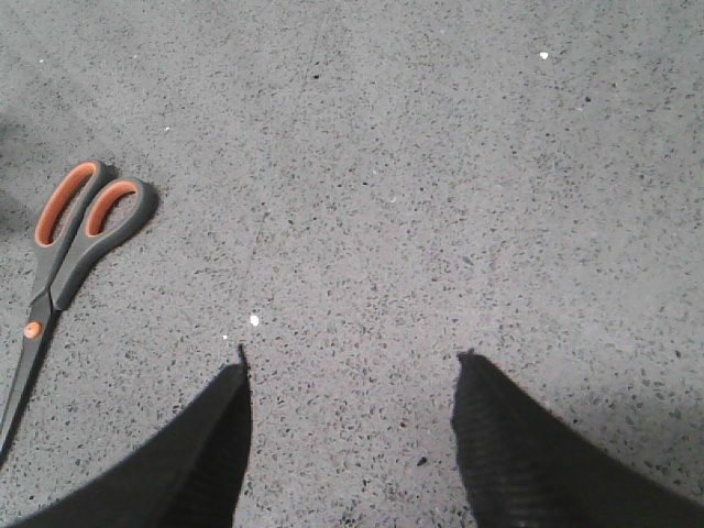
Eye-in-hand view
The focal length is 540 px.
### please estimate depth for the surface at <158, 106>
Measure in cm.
about 40.1 centimeters

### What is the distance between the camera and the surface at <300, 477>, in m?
about 0.248 meters

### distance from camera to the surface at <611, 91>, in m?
about 0.310 meters

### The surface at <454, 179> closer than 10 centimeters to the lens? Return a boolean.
false

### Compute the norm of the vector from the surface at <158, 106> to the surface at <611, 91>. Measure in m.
about 0.306 meters

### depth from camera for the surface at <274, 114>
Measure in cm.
about 36.8 centimeters

